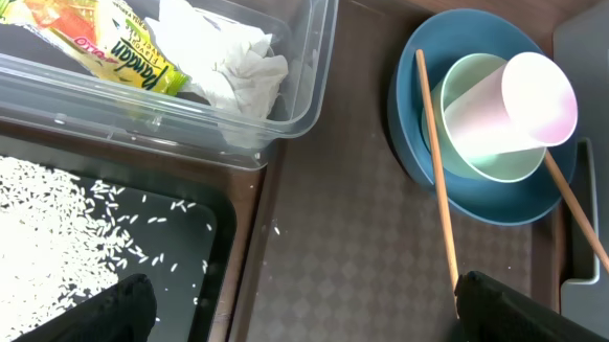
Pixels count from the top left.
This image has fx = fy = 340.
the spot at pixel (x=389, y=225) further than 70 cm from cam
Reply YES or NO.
NO
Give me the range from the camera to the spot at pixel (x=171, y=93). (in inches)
Looking through the camera, the spot at pixel (x=171, y=93) is about 9.1 in away.
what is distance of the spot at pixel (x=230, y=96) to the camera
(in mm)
The distance from the camera to the spot at pixel (x=230, y=96) is 246 mm.
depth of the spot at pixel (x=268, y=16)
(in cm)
The spot at pixel (x=268, y=16) sits 29.5 cm from the camera.
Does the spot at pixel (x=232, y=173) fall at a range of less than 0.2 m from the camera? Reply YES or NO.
NO
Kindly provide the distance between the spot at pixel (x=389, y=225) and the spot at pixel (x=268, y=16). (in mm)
The estimated distance from the spot at pixel (x=268, y=16) to the spot at pixel (x=389, y=225) is 212 mm.
